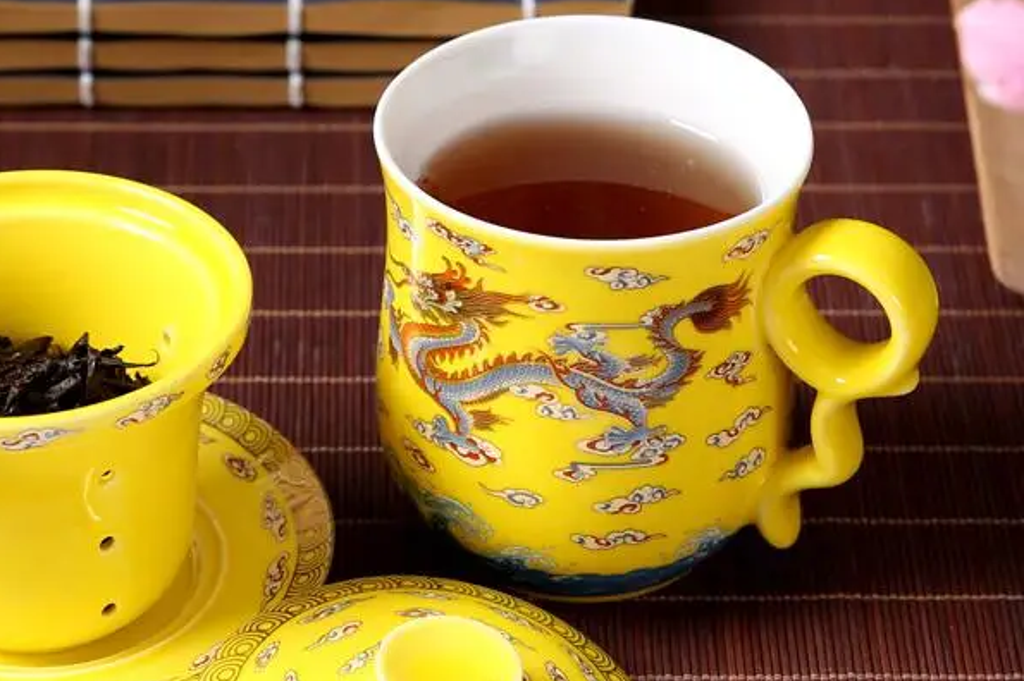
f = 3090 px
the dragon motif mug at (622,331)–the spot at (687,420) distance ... 0.03 m
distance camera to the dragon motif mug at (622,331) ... 0.57 m
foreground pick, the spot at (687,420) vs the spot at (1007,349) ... the spot at (687,420)
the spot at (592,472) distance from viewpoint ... 0.59 m
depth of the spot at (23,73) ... 0.78 m
